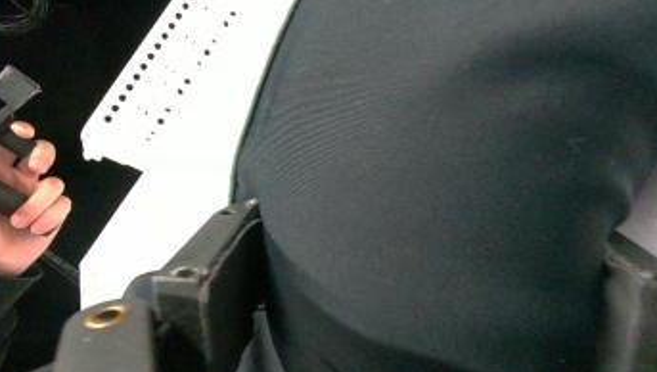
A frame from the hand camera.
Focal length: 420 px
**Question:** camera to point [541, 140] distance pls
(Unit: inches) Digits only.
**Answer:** 2.6

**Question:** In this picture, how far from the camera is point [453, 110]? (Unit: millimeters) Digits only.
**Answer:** 70

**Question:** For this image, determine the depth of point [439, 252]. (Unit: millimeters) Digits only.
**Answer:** 68

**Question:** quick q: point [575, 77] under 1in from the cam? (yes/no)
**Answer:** no

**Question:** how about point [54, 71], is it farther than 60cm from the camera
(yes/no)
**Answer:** yes

